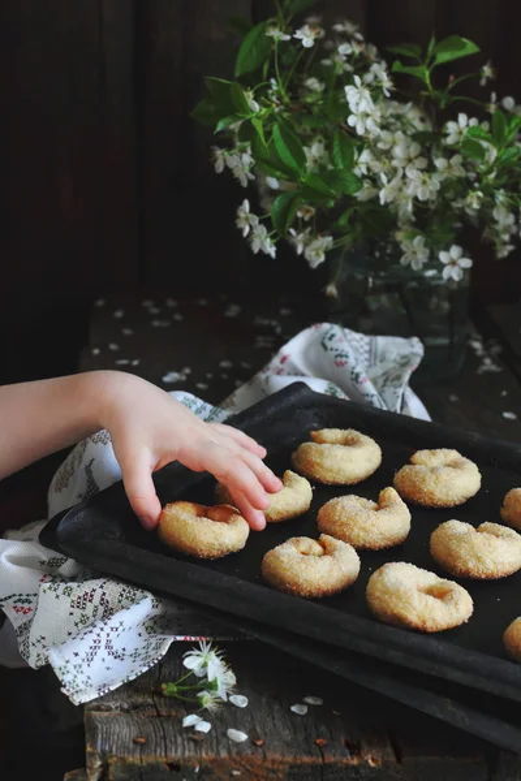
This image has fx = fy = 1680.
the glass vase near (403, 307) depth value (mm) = 1418
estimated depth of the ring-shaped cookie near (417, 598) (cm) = 96.6
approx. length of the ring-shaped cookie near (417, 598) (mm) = 62
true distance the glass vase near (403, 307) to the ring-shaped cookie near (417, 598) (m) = 0.491
